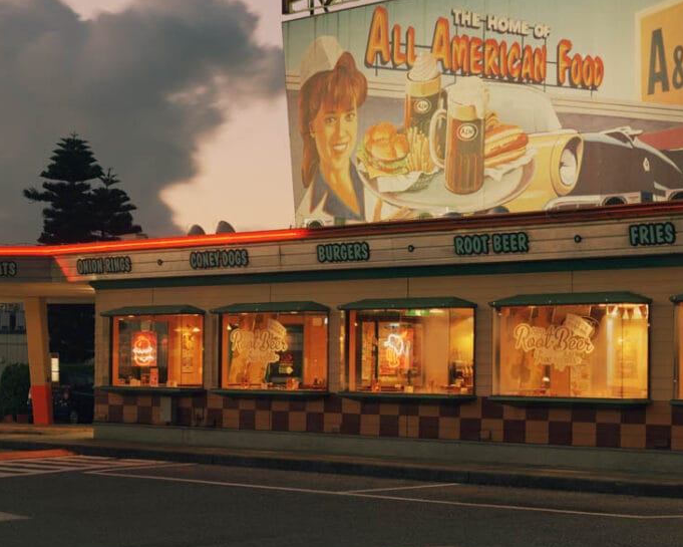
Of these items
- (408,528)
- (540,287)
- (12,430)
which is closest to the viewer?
(408,528)

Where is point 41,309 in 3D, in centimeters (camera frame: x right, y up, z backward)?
(-893, -108, -4151)

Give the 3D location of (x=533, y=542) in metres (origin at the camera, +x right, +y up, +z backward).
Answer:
(2.04, -2.86, -15.25)

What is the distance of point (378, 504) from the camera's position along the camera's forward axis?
19641 mm

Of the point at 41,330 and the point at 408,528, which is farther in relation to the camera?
the point at 41,330

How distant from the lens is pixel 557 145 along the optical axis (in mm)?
28674

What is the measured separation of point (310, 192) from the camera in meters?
33.4

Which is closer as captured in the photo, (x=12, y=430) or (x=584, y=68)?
(x=584, y=68)

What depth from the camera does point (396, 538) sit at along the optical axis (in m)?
15.6

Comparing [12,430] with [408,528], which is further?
[12,430]

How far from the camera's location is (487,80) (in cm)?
2972

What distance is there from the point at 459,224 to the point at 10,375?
22199 millimetres

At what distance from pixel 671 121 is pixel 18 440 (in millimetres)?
16263

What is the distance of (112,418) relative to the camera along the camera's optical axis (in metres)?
33.1

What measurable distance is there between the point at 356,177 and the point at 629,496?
12862mm

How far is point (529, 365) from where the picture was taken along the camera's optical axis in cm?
2580

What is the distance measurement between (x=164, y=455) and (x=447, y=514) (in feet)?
38.3

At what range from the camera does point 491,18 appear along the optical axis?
29677 mm

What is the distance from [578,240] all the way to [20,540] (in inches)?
507

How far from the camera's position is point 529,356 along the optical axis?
25.8 meters

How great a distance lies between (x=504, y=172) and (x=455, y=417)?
5670 mm

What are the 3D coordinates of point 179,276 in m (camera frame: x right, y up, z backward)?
(-3.70, -0.07, -31.81)

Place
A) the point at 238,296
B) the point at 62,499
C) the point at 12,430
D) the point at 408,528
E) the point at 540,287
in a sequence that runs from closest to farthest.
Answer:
the point at 408,528
the point at 62,499
the point at 540,287
the point at 238,296
the point at 12,430
